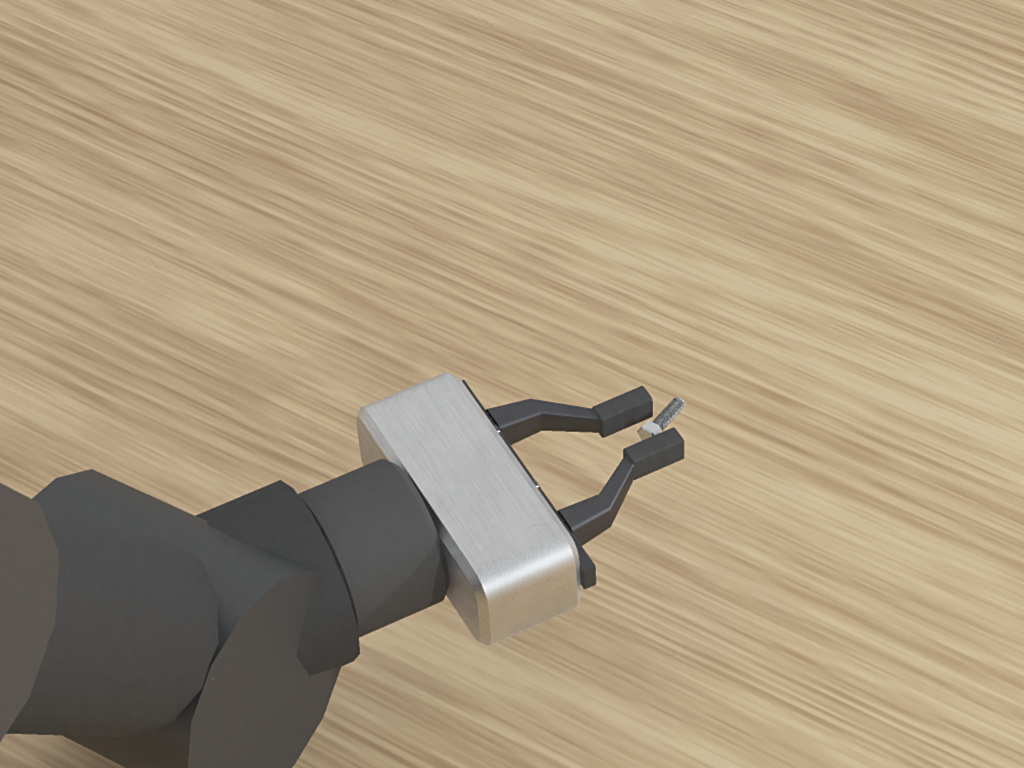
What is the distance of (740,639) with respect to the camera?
1.43 metres

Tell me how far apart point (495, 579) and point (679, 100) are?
0.50 m

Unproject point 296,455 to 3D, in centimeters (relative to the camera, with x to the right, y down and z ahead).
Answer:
(-9.8, 3.3, 153.0)

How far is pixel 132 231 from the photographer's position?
166.8 centimetres

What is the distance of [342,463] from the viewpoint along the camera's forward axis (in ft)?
5.00

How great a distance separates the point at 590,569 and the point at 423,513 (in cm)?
7.0

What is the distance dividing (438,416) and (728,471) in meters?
0.20

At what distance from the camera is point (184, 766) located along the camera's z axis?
127.1cm

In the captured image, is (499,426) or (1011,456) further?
(1011,456)

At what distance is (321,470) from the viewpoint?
1.52 metres

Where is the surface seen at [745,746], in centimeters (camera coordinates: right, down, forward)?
(9.6, 14.9, 138.0)

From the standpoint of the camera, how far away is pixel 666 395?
1562 millimetres

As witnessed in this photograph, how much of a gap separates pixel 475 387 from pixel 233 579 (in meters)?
0.31

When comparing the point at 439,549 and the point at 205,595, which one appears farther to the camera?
the point at 439,549

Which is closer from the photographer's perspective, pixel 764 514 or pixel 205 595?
pixel 205 595

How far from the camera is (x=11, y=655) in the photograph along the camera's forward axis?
933mm

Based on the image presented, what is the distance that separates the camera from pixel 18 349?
62.72 inches
